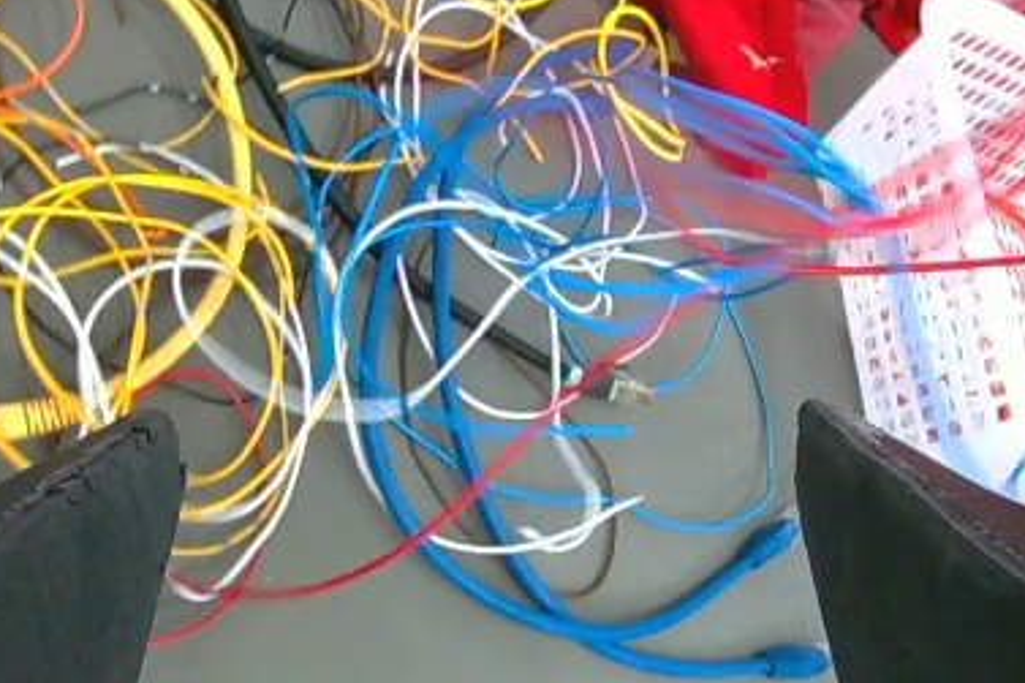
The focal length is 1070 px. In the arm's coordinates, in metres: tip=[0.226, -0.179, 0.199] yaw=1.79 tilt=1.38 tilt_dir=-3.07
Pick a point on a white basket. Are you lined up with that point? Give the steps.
White basket: at (971, 363)
Going straight down, the gripper lands at: (75, 610)
Offset right in the picture ≈ 0.336 m
Offset up in the picture ≈ 0.127 m
Picture right, in the arm's axes = (cos(yaw), sin(yaw)) = (cos(1.79), sin(1.79)) = (-0.217, 0.976)
Picture up, in the arm's axes = (-sin(yaw), cos(yaw)) = (-0.976, -0.217)
Move = offset right × picture right + offset up × picture up = 0.336 × (-0.217, 0.976) + 0.127 × (-0.976, -0.217) = (-0.197, 0.300) m
Goal = tip + move = (0.226, -0.179) + (-0.197, 0.300) = (0.029, 0.121) m
Length of the move = √((-0.197)² + 0.300²) = 0.359 m
Lined up (within 0.02 m)? 0.359 ≥ 0.02, so no
